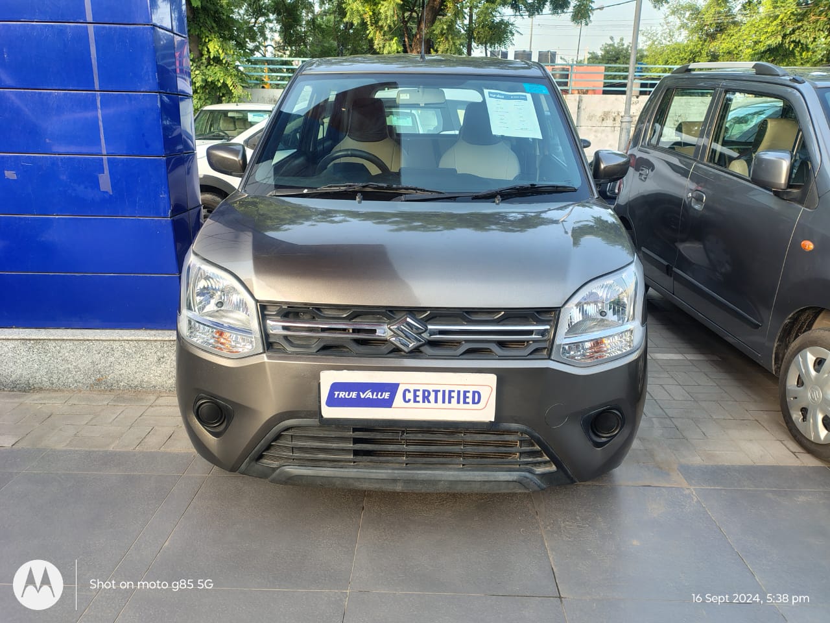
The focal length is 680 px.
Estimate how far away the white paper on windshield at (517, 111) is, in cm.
339.3
